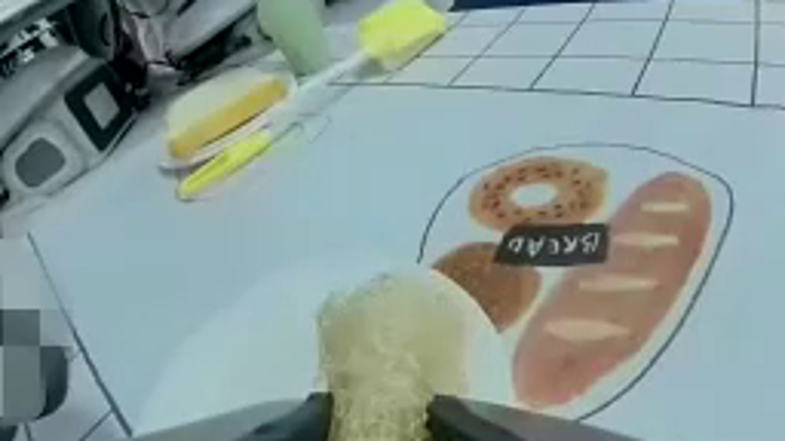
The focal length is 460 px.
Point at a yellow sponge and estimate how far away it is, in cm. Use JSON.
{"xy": [225, 99], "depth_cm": 39.3}
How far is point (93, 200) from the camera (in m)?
0.426
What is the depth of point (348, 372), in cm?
10.2
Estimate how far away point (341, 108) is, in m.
0.383
